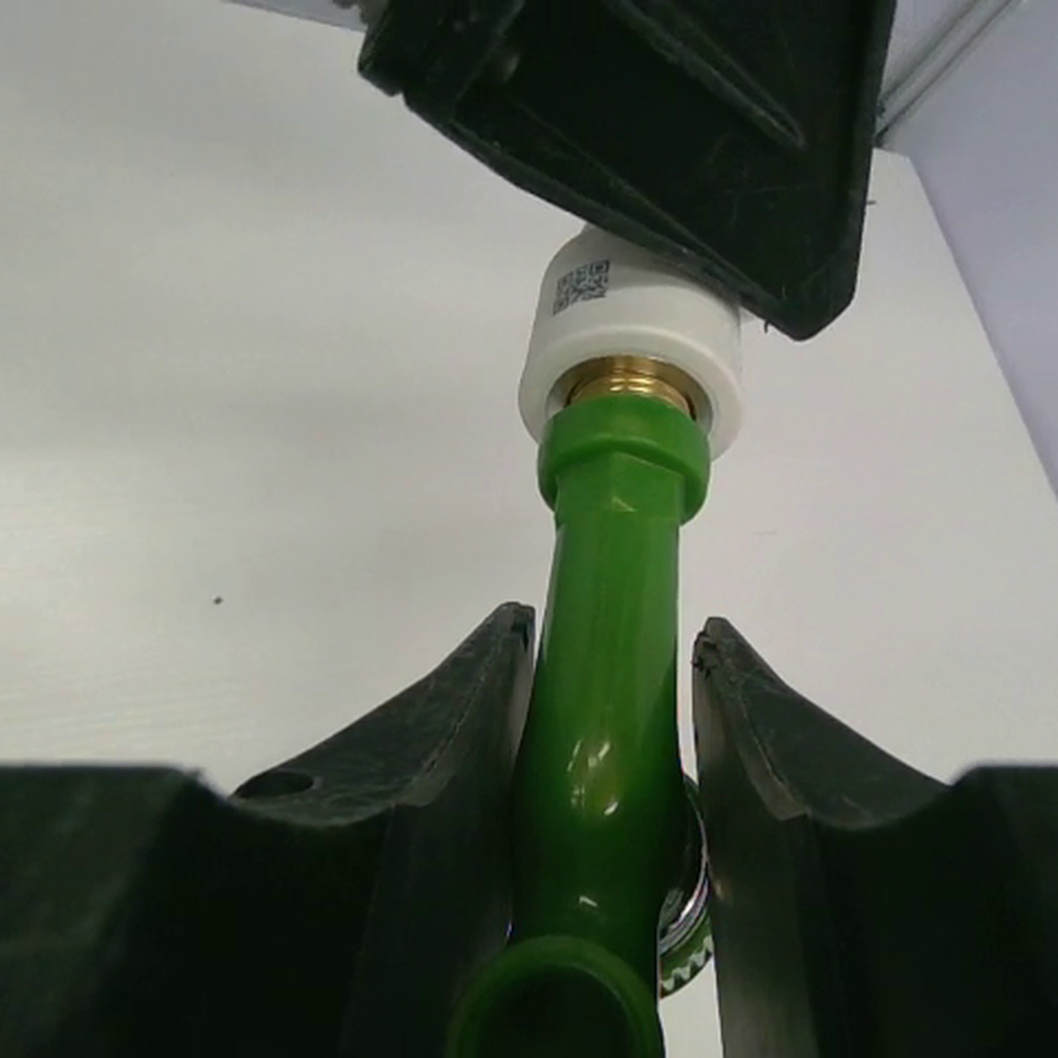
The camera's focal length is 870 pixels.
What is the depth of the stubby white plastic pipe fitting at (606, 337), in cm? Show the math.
Real size ≈ 3.4 cm
Opposite edges: (534, 329), (738, 352)
Size in pixels = √((738 − 534)² + (352 − 329)²) = 205 px
Depth = focal length × real size ÷ size in pixels = 870 × 3.4 ÷ 205 = 14.4 cm
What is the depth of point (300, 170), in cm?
45.6
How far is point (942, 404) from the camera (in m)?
0.639
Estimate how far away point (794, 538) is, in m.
0.518
